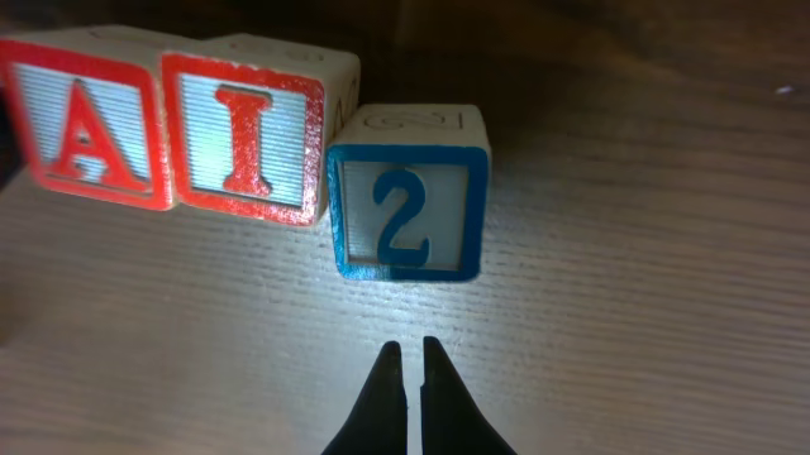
(1) I need to know whether the block located at (409,151) is less than 3 in from the hand's fingertips.
Solution: yes
